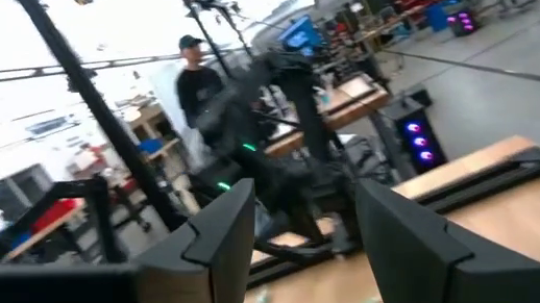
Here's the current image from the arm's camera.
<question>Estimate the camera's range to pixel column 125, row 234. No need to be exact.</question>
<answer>roughly 4.8m</answer>
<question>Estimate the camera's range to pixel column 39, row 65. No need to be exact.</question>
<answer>roughly 3.6m</answer>
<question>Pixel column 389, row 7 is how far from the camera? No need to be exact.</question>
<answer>roughly 5.4m</answer>
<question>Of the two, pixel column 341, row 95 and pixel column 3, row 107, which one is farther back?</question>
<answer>pixel column 3, row 107</answer>
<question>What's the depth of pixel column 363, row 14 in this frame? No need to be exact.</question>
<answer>roughly 5.4m</answer>
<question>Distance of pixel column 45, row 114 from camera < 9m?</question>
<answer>yep</answer>
